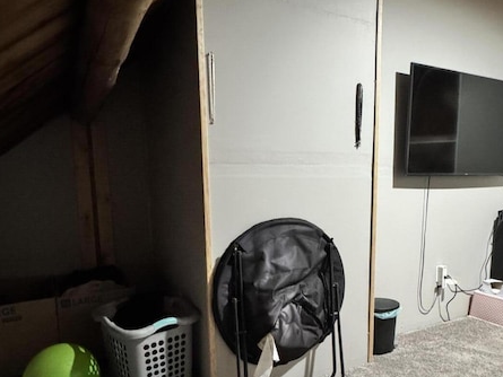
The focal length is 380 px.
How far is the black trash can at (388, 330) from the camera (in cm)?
237.5
